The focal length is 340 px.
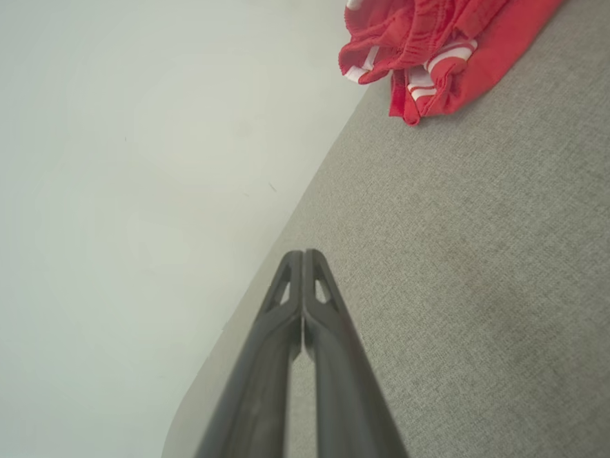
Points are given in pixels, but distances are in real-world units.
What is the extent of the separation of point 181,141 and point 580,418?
0.582 meters

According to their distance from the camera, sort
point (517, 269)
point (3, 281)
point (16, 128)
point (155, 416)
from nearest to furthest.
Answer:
point (517, 269) → point (16, 128) → point (3, 281) → point (155, 416)

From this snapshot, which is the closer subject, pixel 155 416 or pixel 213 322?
pixel 213 322

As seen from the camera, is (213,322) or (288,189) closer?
(288,189)

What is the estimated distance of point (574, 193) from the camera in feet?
0.488

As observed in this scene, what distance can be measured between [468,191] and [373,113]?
220 millimetres

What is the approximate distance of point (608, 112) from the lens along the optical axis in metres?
0.149

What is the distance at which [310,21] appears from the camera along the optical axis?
504mm

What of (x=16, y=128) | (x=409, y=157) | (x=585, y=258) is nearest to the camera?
(x=585, y=258)

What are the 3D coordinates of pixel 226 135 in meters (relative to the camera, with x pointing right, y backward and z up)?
(-0.127, -0.566, 0.153)

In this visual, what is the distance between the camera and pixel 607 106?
0.494ft

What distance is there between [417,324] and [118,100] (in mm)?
544

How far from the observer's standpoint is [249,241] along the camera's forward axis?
661mm

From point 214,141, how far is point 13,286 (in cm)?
50.6

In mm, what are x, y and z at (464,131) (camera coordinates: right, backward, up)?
(109, -230, 67)

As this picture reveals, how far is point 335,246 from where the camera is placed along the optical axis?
336mm

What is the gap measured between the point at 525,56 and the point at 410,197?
0.111 meters

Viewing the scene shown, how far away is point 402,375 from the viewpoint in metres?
0.192

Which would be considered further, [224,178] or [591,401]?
[224,178]

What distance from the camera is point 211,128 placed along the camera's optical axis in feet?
1.833

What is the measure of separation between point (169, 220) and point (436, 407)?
0.567 meters

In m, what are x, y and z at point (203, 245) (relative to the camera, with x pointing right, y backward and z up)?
(-0.195, -0.655, -0.032)

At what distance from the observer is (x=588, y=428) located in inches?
4.41
